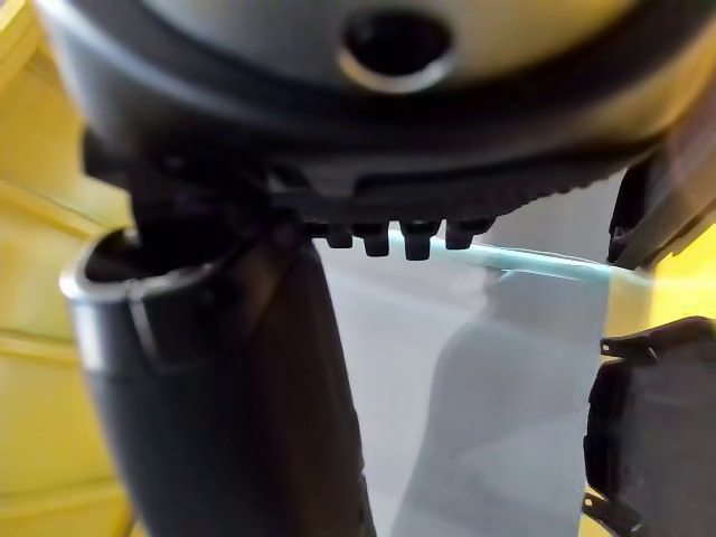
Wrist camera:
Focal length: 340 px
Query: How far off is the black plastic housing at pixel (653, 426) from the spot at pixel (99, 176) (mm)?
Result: ~278 mm.
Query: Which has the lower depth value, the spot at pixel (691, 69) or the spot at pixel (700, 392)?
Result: The spot at pixel (691, 69).
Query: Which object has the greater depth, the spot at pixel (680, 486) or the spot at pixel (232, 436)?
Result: The spot at pixel (680, 486).
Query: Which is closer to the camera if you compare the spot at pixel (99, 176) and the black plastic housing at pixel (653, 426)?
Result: The spot at pixel (99, 176).
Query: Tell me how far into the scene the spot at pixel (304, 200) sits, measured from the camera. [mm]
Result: ~65 mm.
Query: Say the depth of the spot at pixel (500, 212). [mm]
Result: ~75 mm.
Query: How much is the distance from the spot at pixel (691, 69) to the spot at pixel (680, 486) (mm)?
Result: ~212 mm.
